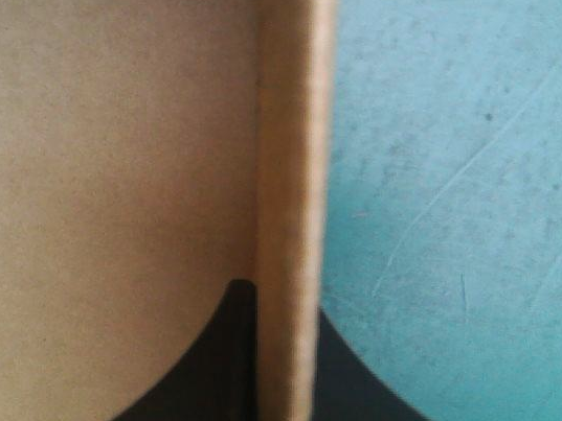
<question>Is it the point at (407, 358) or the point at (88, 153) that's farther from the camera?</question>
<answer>the point at (407, 358)</answer>
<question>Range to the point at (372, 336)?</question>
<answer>0.171 m</answer>
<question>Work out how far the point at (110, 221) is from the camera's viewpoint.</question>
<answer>0.155 m</answer>
